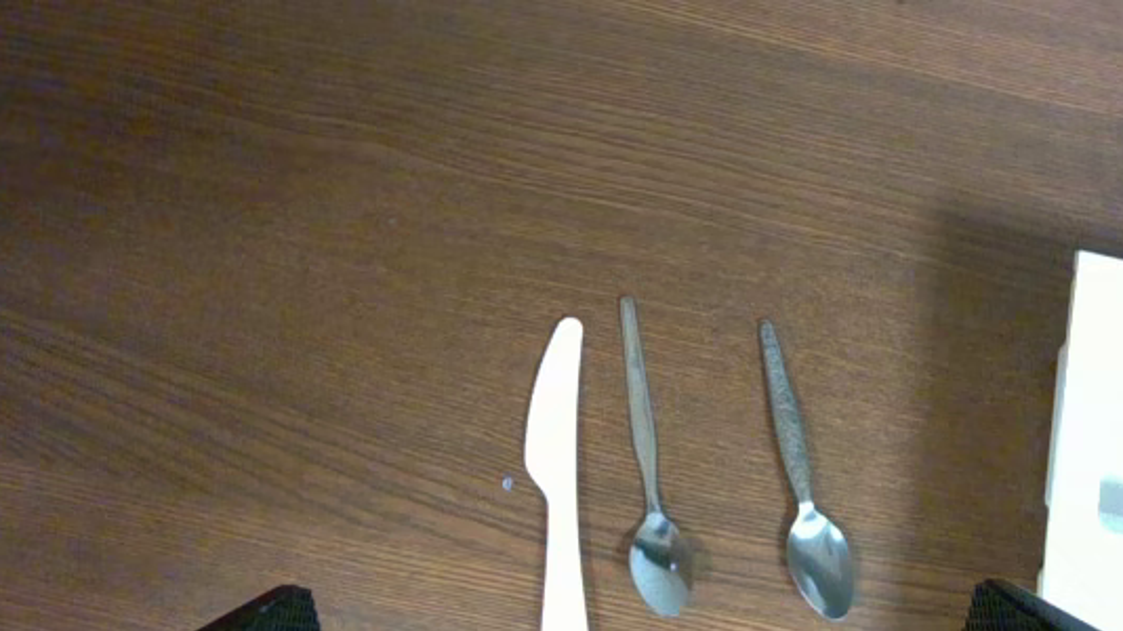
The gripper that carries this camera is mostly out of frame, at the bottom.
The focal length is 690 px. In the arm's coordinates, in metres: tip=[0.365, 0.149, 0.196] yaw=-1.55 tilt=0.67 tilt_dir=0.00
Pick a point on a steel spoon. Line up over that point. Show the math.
Steel spoon: pixel (821, 560)
Spot straight below the gripper: (635, 558)
Error right in the picture ≈ 0.081 m
Error up in the picture ≈ -0.001 m
Picture right, in the arm's axes = (cos(yaw), sin(yaw)) = (cos(-1.55), sin(-1.55)) = (0.021, -1.000)
Picture up, in the arm's axes = (-sin(yaw), cos(yaw)) = (1.000, 0.021)
Move = error right × picture right + error up × picture up = 0.081 × (0.021, -1.000) + (-0.001) × (1.000, 0.021) = (0.001, -0.081) m
New position = tip + move = (0.365, 0.149) + (0.001, -0.081) = (0.366, 0.068) m
Distance to move = √(0.001² + (-0.081)²) = 0.081 m
Lined up before moving (within 0.02 m)? 0.081 ≥ 0.02, so no
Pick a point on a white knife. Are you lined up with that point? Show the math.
White knife: pixel (549, 434)
Spot straight below the gripper: (635, 558)
Error right in the picture ≈ -0.039 m
Error up in the picture ≈ 0.053 m
Picture right, in the arm's axes = (cos(yaw), sin(yaw)) = (cos(-1.55), sin(-1.55)) = (0.021, -1.000)
Picture up, in the arm's axes = (-sin(yaw), cos(yaw)) = (1.000, 0.021)
Move = error right × picture right + error up × picture up = -0.039 × (0.021, -1.000) + 0.053 × (1.000, 0.021) = (0.052, 0.040) m
New position = tip + move = (0.365, 0.149) + (0.052, 0.040) = (0.417, 0.189) m
Distance to move = √(0.052² + 0.040²) = 0.066 m
Lined up (within 0.02 m)? 0.066 ≥ 0.02, so no
